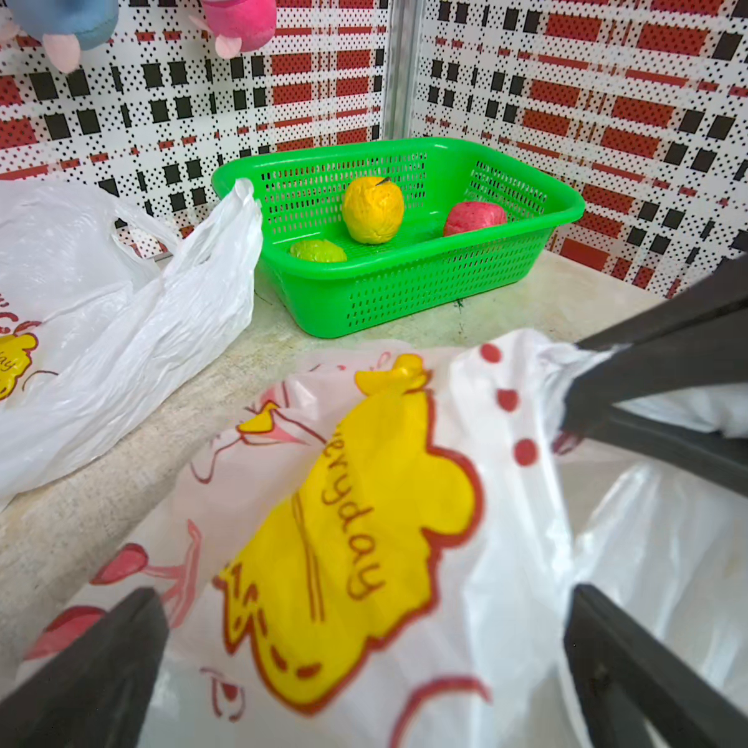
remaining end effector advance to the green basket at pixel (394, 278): 32cm.
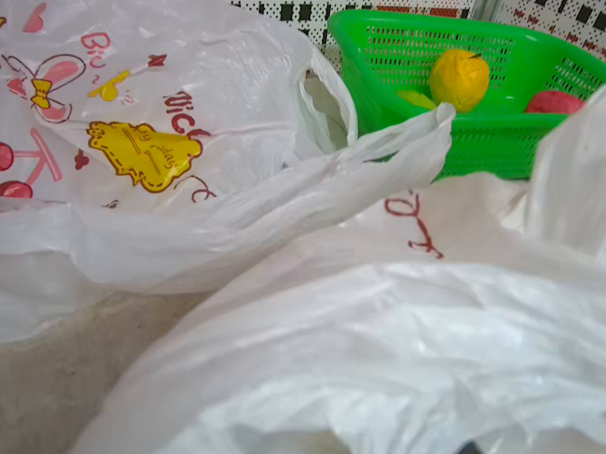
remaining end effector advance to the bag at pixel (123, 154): 23cm.
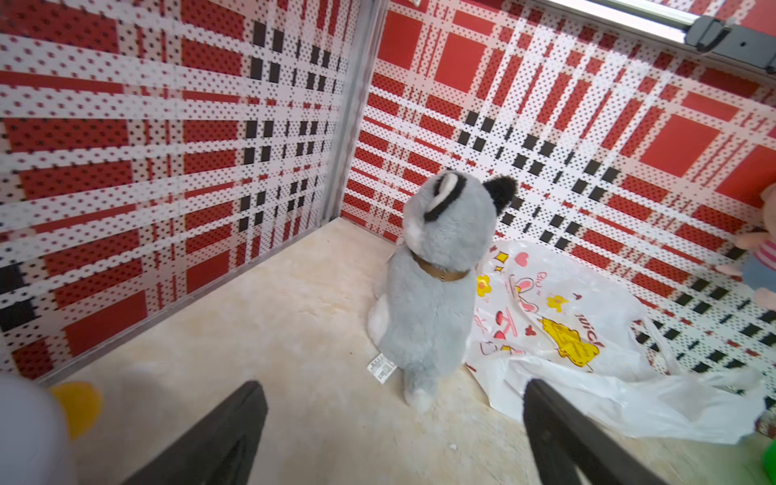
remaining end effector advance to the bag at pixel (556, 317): 27cm.
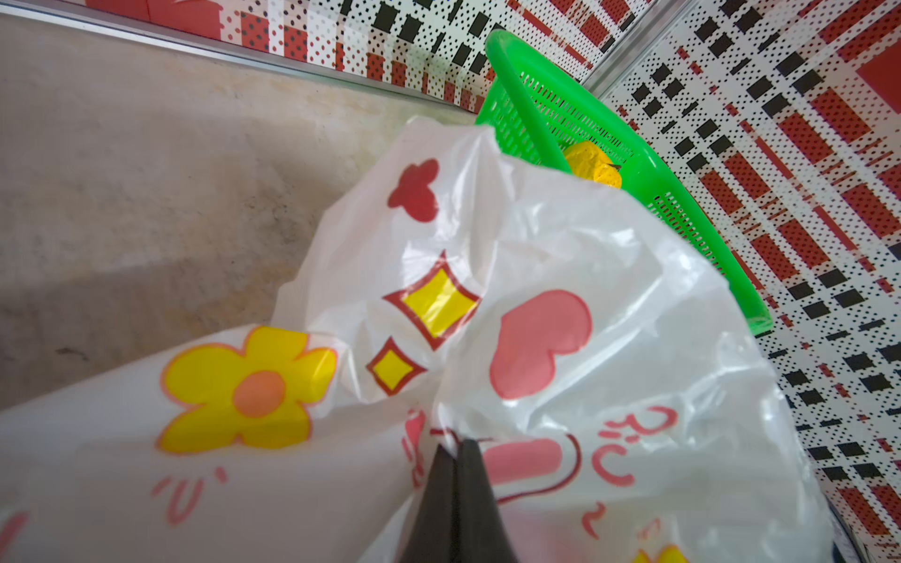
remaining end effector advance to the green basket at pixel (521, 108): 16cm.
